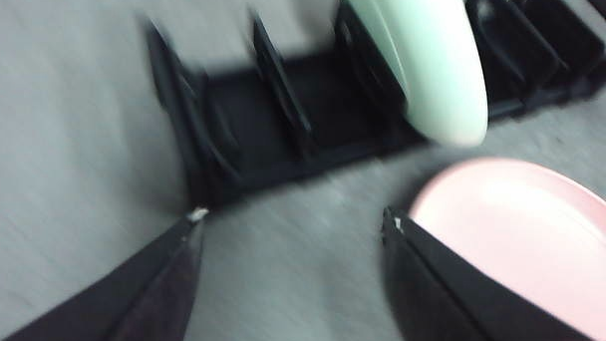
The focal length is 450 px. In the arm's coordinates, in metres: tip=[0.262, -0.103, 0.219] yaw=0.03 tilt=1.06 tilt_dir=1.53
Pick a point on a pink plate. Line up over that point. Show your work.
Pink plate: pixel (524, 223)
Spot straight below the gripper: below the image
Gap right in the image ≈ 0.197 m
Gap up in the image ≈ 0.101 m
Image right, in the arm's axes = (cos(yaw), sin(yaw)) = (cos(0.03), sin(0.03)) = (1.000, 0.030)
Image up, in the arm's axes = (-sin(yaw), cos(yaw)) = (-0.030, 1.000)
Move = gap right × image right + gap up × image up = 0.197 × (1.000, 0.030) + 0.101 × (-0.030, 1.000) = (0.194, 0.107) m
Goal = tip + move = (0.262, -0.103) + (0.194, 0.107) = (0.456, 0.004) m
Distance to move = √(0.194² + 0.107²) = 0.222 m
Lined up to begin with (within 0.02 m)? 0.222 ≥ 0.02, so no
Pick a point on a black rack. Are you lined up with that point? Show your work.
Black rack: pixel (277, 121)
Spot straight below the gripper: below the image
Gap right in the image ≈ 0.005 m
Gap up in the image ≈ 0.177 m
Image right, in the arm's axes = (cos(yaw), sin(yaw)) = (cos(0.03), sin(0.03)) = (1.000, 0.030)
Image up, in the arm's axes = (-sin(yaw), cos(yaw)) = (-0.030, 1.000)
Move = gap right × image right + gap up × image up = 0.005 × (1.000, 0.030) + 0.177 × (-0.030, 1.000) = (0.000, 0.177) m
Goal = tip + move = (0.262, -0.103) + (0.000, 0.177) = (0.262, 0.074) m
Distance to move = √(0.000² + 0.177²) = 0.177 m
Lined up (within 0.02 m)? 0.177 ≥ 0.02, so no
